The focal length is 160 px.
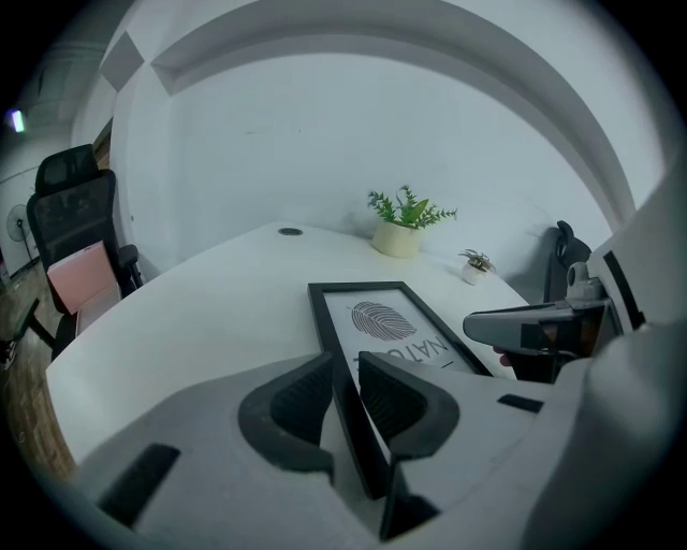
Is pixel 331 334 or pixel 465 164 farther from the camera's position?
pixel 465 164

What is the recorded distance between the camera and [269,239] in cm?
35.4

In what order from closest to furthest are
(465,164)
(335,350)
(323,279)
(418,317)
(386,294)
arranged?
1. (335,350)
2. (418,317)
3. (386,294)
4. (323,279)
5. (465,164)

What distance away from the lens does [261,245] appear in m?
0.314

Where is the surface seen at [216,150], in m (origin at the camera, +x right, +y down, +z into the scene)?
(-0.468, -0.449, 0.414)

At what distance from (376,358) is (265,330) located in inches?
4.26

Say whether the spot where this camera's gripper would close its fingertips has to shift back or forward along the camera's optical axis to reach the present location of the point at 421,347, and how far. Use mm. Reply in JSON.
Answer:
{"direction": "forward", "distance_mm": 34}

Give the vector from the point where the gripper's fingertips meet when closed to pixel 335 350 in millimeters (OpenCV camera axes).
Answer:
(-15, 10, 14)

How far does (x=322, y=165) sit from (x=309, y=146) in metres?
0.073

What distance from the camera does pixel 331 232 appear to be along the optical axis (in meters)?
0.481

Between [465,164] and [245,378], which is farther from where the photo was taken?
[465,164]

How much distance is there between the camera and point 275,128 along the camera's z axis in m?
0.378

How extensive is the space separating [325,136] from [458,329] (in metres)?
0.550

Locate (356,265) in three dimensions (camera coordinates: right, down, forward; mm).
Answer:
(25, -14, 305)

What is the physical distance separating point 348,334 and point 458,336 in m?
0.150

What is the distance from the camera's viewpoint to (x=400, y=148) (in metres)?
0.375

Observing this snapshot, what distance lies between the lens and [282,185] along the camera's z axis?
18.08 inches

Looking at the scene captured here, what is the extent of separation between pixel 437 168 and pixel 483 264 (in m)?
0.299

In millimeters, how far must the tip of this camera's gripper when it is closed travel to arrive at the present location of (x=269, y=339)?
81

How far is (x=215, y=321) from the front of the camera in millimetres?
135

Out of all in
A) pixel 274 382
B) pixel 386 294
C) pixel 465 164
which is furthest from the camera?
pixel 465 164

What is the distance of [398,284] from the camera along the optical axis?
0.789 ft

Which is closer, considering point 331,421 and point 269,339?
point 331,421

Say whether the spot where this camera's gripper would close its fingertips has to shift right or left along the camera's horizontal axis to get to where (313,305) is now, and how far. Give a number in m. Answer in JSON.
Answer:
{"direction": "left", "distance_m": 0.039}

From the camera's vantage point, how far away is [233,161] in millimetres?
432

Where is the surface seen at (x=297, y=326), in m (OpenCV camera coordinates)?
(-0.047, 0.054, 0.157)

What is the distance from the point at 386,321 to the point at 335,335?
64 millimetres
